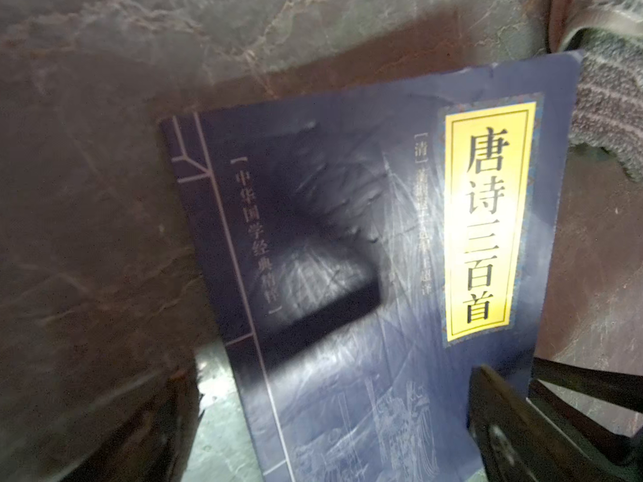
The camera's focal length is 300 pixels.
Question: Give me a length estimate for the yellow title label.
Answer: The longest visible dimension of the yellow title label is 8.8 cm.

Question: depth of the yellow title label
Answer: The yellow title label lies at roughly 10.4 cm from the camera.

